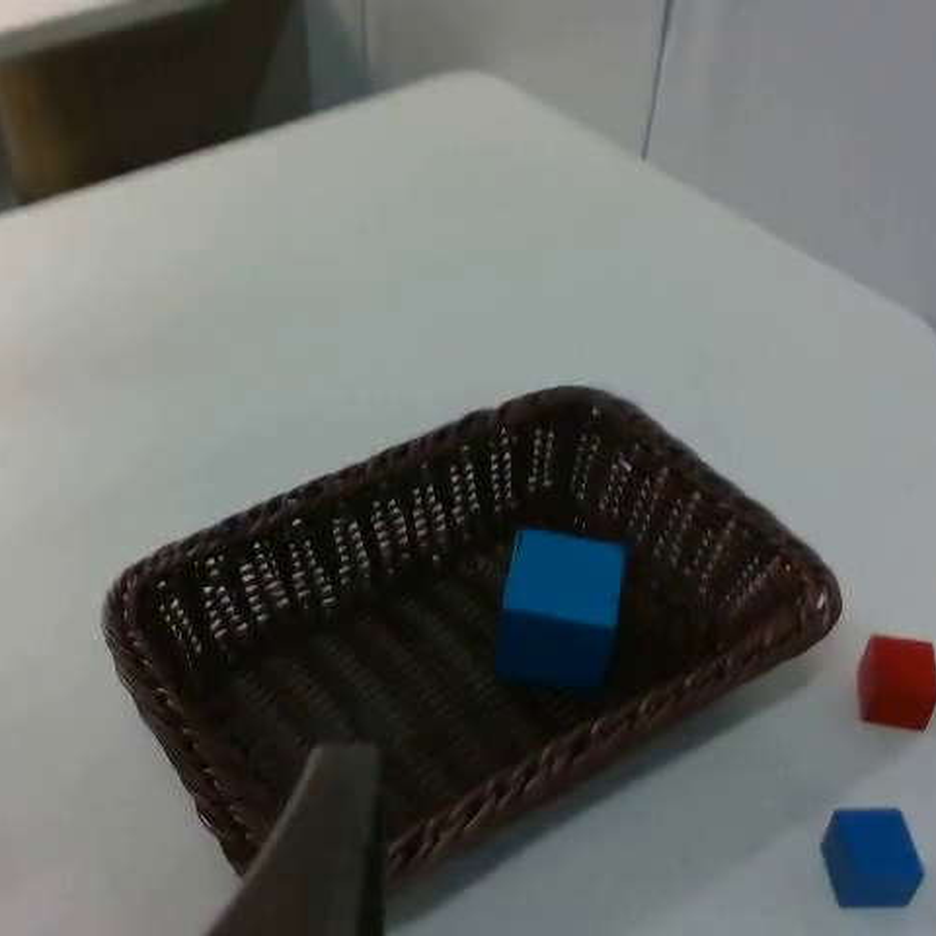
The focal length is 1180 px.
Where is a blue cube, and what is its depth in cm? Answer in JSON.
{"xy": [562, 589], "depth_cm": 52.8}
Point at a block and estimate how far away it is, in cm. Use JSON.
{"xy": [897, 677], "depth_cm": 54.1}
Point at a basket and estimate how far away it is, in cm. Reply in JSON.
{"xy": [328, 615], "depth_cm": 59.0}
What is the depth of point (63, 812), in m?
0.519
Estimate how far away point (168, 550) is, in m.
0.545
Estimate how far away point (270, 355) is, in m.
0.767
